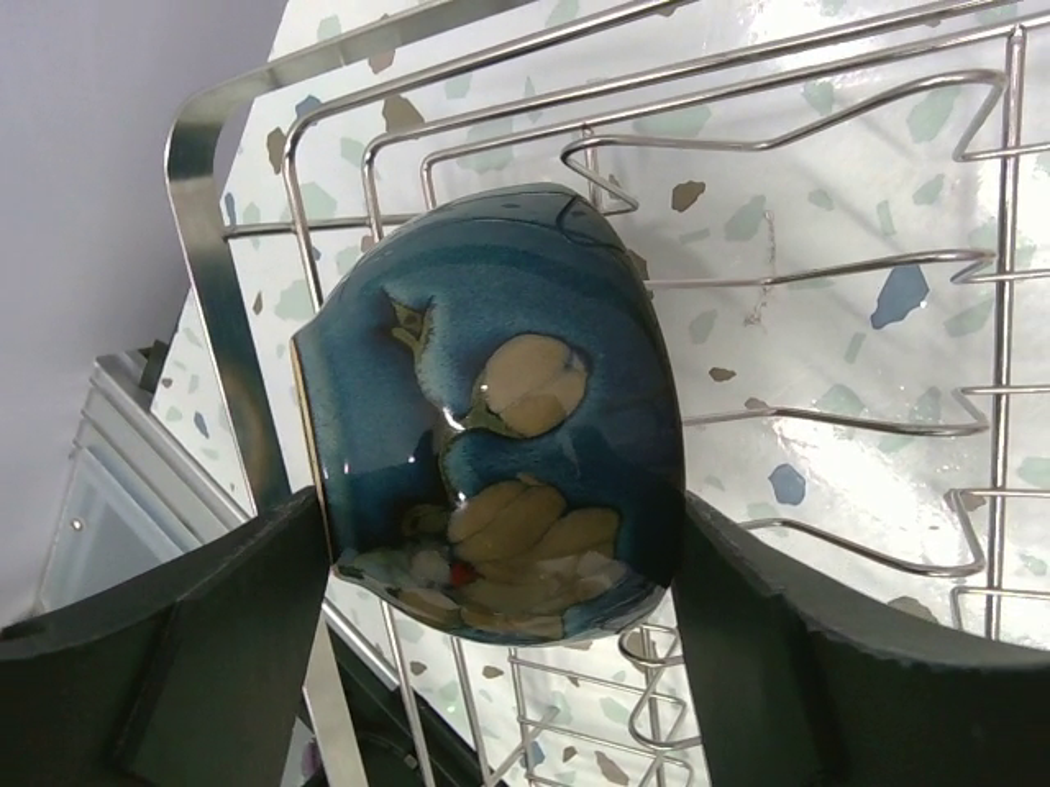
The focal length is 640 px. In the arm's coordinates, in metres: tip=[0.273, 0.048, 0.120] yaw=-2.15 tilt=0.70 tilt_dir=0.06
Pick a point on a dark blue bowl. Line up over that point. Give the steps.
Dark blue bowl: at (494, 427)
Going straight down, the gripper lands at: (499, 504)
Offset right in the picture ≈ 0.013 m
Offset up in the picture ≈ 0.029 m
Picture right, in the arm's axes = (cos(yaw), sin(yaw)) = (cos(-2.15), sin(-2.15)) = (-0.547, -0.837)
Picture up, in the arm's axes = (-sin(yaw), cos(yaw)) = (0.837, -0.547)
Move = offset right · picture right + offset up · picture up = 0.013 · (-0.547, -0.837) + 0.029 · (0.837, -0.547) = (0.017, -0.027) m
Target = tip + move = (0.273, 0.048) + (0.017, -0.027) = (0.290, 0.021) m
Distance to move = √(0.017² + (-0.027)²) = 0.032 m
Lined up already (within 0.02 m)? 0.032 ≥ 0.02, so no
